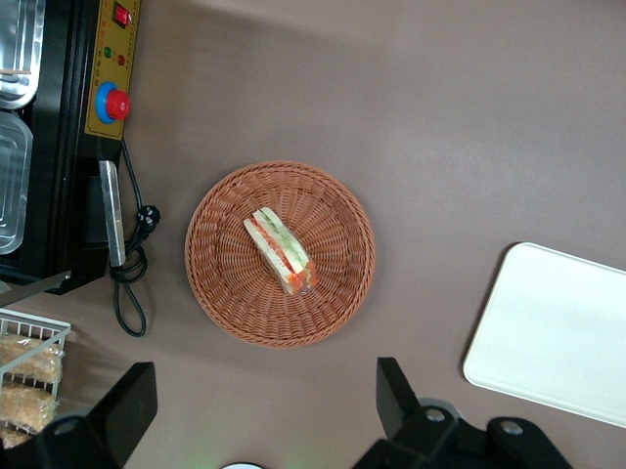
1. Find the true width of the basket at column 238, row 290.
29.2 centimetres
2. What's farther from the viewpoint: the basket at column 238, row 290 or the sandwich?
The basket
3. What is the distance between the basket at column 238, row 290 and the sandwich at column 284, row 253, measured point to point?
13.6 centimetres
